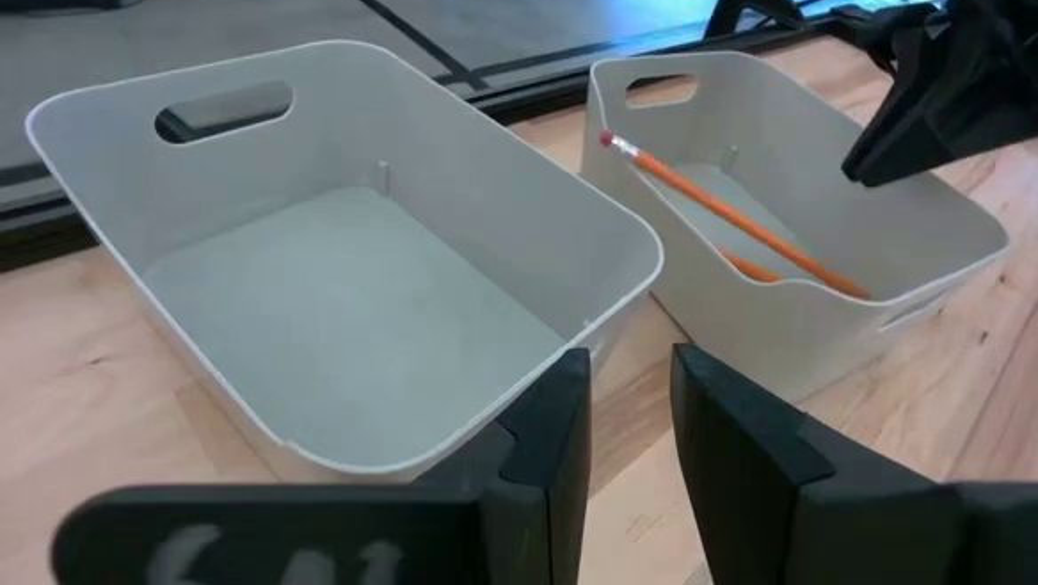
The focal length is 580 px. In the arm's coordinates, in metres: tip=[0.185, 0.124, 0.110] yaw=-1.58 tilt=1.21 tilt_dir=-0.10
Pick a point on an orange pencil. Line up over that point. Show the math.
Orange pencil: pixel (646, 160)
Going straight down, the gripper lands: below the picture
Gap right in the picture ~ 0.043 m
Gap up in the picture ~ 0.201 m
Picture right, in the arm's axes = (cos(yaw), sin(yaw)) = (cos(-1.58), sin(-1.58)) = (-0.009, -1.000)
Picture up, in the arm's axes = (-sin(yaw), cos(yaw)) = (1.000, -0.009)
Move = gap right * picture right + gap up * picture up = 0.043 * (-0.009, -1.000) + 0.201 * (1.000, -0.009) = (0.201, -0.045) m
Goal = tip + move = (0.185, 0.124) + (0.201, -0.045) = (0.386, 0.079) m
Distance to move = sqrt(0.201**2 + (-0.045)**2) = 0.206 m
Lined up before moving (within 0.02 m)? 0.206 >= 0.02, so no
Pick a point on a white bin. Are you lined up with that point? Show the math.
White bin: pixel (902, 235)
Going straight down, the gripper lands: below the picture
Gap right in the picture ~ 0.187 m
Gap up in the picture ~ 0.179 m
Picture right, in the arm's axes = (cos(yaw), sin(yaw)) = (cos(-1.58), sin(-1.58)) = (-0.009, -1.000)
Picture up, in the arm's axes = (-sin(yaw), cos(yaw)) = (1.000, -0.009)
Move = gap right * picture right + gap up * picture up = 0.187 * (-0.009, -1.000) + 0.179 * (1.000, -0.009) = (0.177, -0.189) m
Goal = tip + move = (0.185, 0.124) + (0.177, -0.189) = (0.362, -0.065) m
Distance to move = sqrt(0.177**2 + (-0.189)**2) = 0.259 m
Lined up (within 0.02 m)? 0.259 >= 0.02, so no
